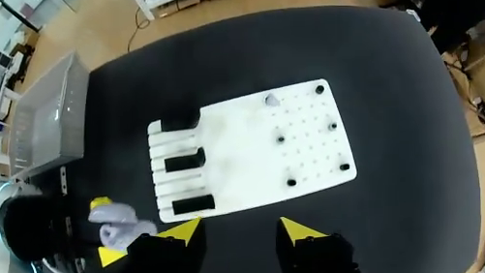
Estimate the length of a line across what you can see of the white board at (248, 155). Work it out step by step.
True size: about 16.0 cm
Endpoints: (234, 98), (261, 205)
Apparent size = sqrt((261 - 234)^2 + (205 - 98)^2) = 110 px
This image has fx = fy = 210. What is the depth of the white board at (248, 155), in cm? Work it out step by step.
Distance from the camera = focal length * true size / apparent size = 210 * 16.0 / 110 = 30.5 cm
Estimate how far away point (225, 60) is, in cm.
32.6
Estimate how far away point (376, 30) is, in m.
0.313
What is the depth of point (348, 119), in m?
0.286
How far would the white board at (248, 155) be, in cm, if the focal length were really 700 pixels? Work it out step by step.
Distance from the camera = focal length * true size / apparent size = 700 * 16.0 / 110 = 101.8 cm
